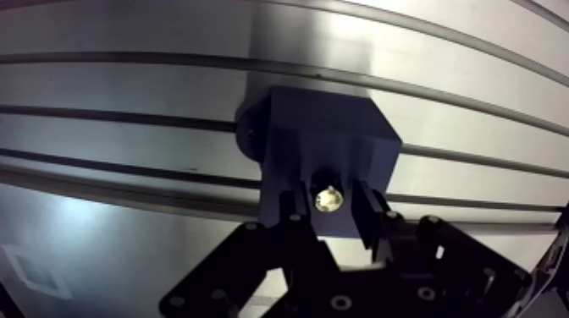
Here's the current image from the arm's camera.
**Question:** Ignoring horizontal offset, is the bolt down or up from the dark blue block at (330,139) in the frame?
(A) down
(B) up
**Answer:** A

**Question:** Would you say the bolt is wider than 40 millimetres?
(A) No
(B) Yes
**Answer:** A

